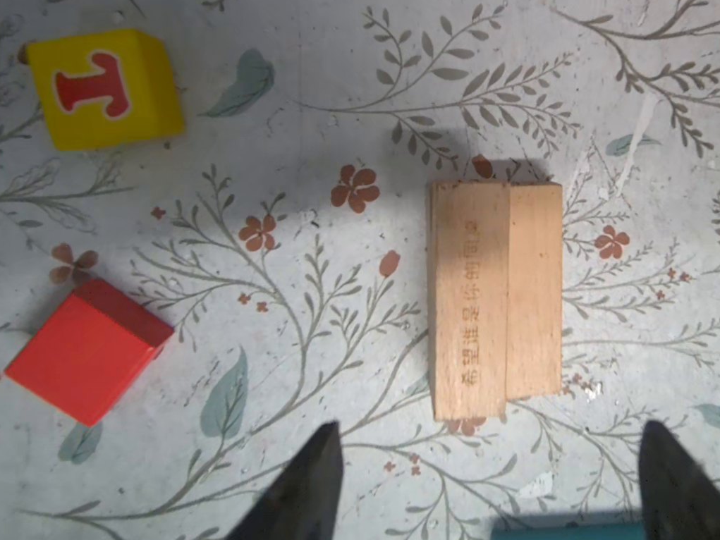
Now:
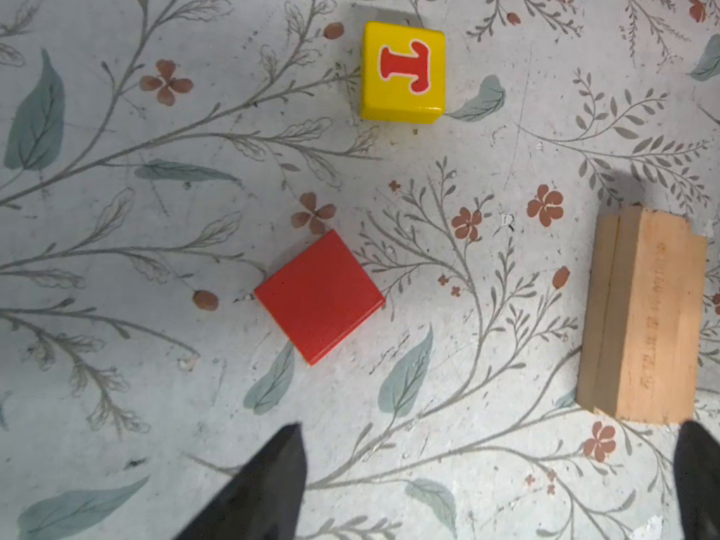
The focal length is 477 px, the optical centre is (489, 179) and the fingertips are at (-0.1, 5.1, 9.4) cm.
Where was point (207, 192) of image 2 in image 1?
out of view
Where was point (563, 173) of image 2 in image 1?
[371, 146]
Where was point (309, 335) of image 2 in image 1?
[86, 394]
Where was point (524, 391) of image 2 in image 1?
[366, 387]
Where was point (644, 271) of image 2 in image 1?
[450, 259]
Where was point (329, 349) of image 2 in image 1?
[115, 400]
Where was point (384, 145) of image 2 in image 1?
[133, 171]
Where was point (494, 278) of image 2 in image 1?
[306, 282]
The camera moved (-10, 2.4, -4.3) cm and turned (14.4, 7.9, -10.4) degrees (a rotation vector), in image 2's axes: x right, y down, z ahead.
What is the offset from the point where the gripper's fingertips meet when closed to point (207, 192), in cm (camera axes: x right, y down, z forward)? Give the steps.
Match in image 1: out of view, so can't triangulate
Depth by eye ~ 16.1 cm
Right of the camera = (x - centre x) * depth / focal length = (207 - 489) * 16.1 / 477 = -9.5 cm
Down from the camera = (y - centre y) * depth / focal length = (192 - 179) * 16.1 / 477 = 0.4 cm
Offset = (right, down, depth) - fingertips = (-9.5, 0.4, 16.1) - (-0.1, 5.1, 9.4) = (-9.4, -4.7, 6.7) cm
Would the fingertips close on that exact spot? no
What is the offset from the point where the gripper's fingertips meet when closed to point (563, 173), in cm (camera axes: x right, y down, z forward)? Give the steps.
Match in image 1: (371, 146)
Lens distortion: small
Corrected for the turn = (371, 146) rotated by (-14.4, -7.9, 10.4) degrees = (294, 239)
Disparity in x = 294 - 563 = -269 px
Pixels from centre = 294 - 489 = -195 px
Depth = (focal length * move right - pixels from centre * move ahead) / disparity = (477 * (-10) - (-195) * (-4.3)) / (-269) = (-4770 - 838.5) / (-269) = -5608.5 / (-269) = 20.8 cm
Right of the camera = (x - centre x) * depth / focal length = (563 - 489) * 20.8 / 477 = 3.2 cm
Down from the camera = (y - centre y) * depth / focal length = (173 - 179) * 20.8 / 477 = -0.3 cm
Offset = (right, down, depth) - fingertips = (3.2, -0.3, 20.8) - (-0.1, 5.1, 9.4) = (3.3, -5.4, 11.4) cm
Would the fingertips close on that exact spot? no
